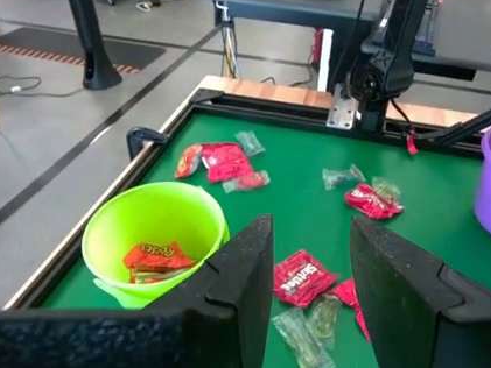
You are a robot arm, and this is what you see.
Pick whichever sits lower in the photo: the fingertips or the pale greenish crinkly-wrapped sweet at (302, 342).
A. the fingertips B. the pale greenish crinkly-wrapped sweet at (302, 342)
B.
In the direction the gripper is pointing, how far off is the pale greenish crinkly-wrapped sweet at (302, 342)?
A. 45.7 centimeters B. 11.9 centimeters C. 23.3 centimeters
C.
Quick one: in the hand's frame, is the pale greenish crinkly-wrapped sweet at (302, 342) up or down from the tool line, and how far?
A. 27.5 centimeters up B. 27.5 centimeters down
B.
